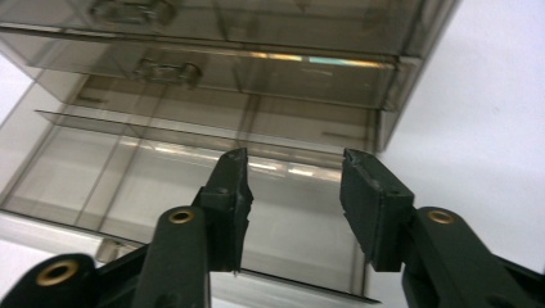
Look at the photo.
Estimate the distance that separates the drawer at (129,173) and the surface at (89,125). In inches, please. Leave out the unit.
2

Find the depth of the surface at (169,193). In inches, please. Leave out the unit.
7

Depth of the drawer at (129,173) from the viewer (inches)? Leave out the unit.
7

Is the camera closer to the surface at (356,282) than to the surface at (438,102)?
yep

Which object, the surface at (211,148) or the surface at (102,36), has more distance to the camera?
surface at (211,148)

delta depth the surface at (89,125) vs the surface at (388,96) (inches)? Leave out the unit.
3

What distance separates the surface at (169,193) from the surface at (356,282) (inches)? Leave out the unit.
5

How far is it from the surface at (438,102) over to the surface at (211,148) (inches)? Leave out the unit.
6

